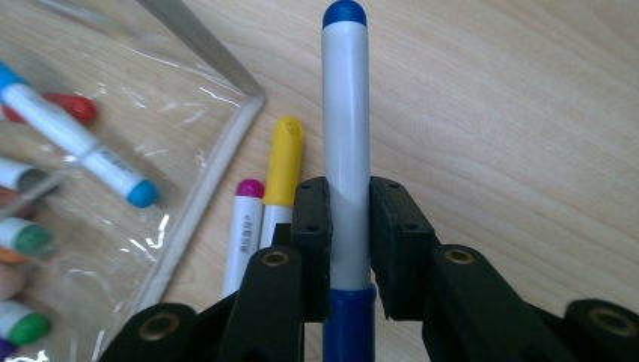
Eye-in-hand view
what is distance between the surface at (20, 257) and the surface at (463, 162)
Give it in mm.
241 millimetres.

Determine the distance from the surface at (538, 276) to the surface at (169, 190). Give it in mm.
196 millimetres.

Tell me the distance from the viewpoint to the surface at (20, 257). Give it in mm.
174 millimetres.

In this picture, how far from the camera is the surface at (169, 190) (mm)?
181 millimetres.

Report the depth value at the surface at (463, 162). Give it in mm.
171 millimetres.

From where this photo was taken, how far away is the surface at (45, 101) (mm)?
169 millimetres.

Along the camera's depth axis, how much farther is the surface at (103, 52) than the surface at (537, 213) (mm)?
35 millimetres.

